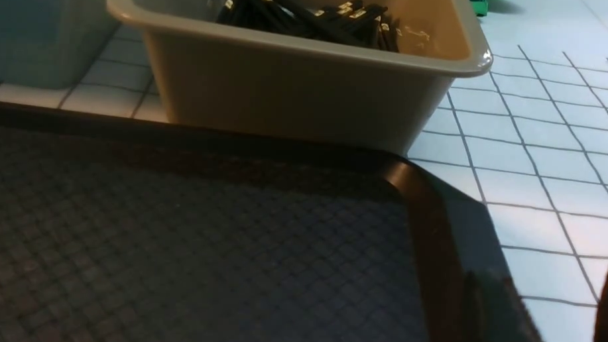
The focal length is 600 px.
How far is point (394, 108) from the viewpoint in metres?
0.381

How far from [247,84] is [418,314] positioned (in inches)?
6.71

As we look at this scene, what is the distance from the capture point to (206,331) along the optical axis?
28.1 centimetres

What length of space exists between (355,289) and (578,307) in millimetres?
130

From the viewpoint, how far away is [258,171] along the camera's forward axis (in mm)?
383

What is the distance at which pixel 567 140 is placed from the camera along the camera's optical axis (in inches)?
18.86

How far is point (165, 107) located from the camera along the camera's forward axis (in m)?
0.407

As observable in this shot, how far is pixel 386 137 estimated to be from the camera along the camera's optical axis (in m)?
0.408

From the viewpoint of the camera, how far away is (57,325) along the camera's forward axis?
27.6 cm

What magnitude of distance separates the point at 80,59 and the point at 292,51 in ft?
0.611

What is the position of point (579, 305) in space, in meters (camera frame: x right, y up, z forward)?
(0.156, -0.076, 0.335)

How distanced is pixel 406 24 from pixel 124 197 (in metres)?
0.314

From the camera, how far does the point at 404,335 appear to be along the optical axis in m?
0.293

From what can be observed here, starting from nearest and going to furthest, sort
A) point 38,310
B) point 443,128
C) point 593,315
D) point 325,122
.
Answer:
point 38,310, point 593,315, point 325,122, point 443,128

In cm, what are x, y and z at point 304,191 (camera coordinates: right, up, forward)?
(0.0, -1.3, 37.2)

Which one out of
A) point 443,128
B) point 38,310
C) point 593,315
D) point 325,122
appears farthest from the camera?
point 443,128

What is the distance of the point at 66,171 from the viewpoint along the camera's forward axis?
0.360 meters

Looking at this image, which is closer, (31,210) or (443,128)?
(31,210)

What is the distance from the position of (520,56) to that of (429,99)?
27.4 cm

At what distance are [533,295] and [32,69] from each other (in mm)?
354

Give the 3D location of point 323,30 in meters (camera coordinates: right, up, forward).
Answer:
(0.017, 0.119, 0.505)

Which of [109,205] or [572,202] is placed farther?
[572,202]
